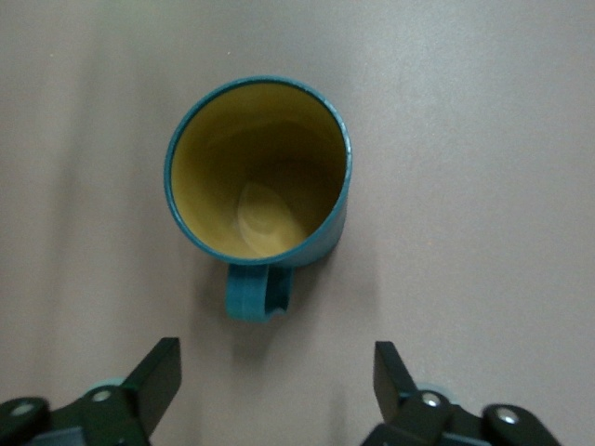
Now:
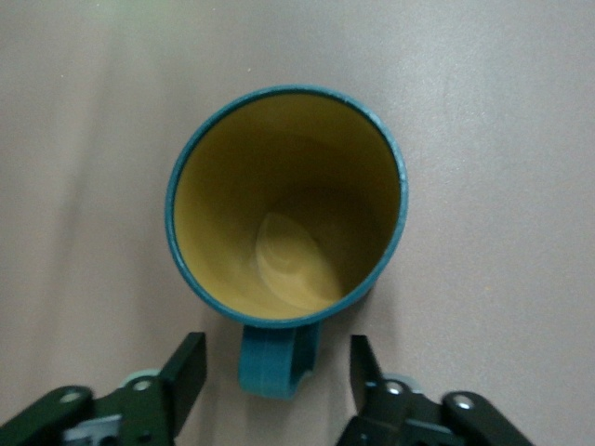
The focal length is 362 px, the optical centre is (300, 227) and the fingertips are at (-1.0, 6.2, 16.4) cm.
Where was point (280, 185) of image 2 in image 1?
[257, 158]
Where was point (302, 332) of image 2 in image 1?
[276, 280]
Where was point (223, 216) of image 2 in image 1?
[210, 184]
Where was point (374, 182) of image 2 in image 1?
[332, 155]
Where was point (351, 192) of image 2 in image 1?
[318, 164]
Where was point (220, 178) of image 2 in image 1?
[207, 153]
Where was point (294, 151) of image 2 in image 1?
[268, 129]
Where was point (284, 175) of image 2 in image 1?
[261, 149]
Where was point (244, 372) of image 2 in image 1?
[229, 302]
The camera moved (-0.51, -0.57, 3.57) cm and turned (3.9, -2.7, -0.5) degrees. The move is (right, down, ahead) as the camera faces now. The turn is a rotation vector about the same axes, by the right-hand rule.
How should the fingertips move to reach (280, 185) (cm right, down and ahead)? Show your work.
Match in image 1: (257, 158)
Lens distortion: small
With the camera's turn undone = (257, 158) rotated by (-3.9, 2.7, 0.5) degrees = (275, 183)
Parallax in x = 275 - 280 = -5 px, too small to triangulate
Depth by eye ~ 20.0 cm
Right of the camera = (x - centre x) * depth / focal length = (280 - 300) * 20.0 / 362 = -1.1 cm
Down from the camera = (y - centre y) * depth / focal length = (185 - 227) * 20.0 / 362 = -2.3 cm
From the fingertips = (right, down, depth) - fingertips = (-1.1, -2.3, 20.0) - (-1.0, 6.2, 16.4) = (-0.1, -8.5, 3.6) cm
Would closing now pinch that exact spot? no
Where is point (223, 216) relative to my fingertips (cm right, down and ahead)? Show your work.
Match in image 1: (210, 184)
Lens distortion: small
With the camera's turn undone = (210, 184) rotated by (-3.9, 2.7, 0.5) degrees = (229, 208)
Parallax in y = 208 - 216 = -8 px, too small to triangulate
Depth by eye ~ 16.7 cm
Right of the camera = (x - centre x) * depth / focal length = (223 - 300) * 16.7 / 362 = -3.6 cm
Down from the camera = (y - centre y) * depth / focal length = (216 - 227) * 16.7 / 362 = -0.5 cm
From the fingertips = (right, down, depth) - fingertips = (-3.6, -0.5, 16.7) - (-1.0, 6.2, 16.4) = (-2.6, -6.7, 0.3) cm
Would closing now pinch that exact spot? no
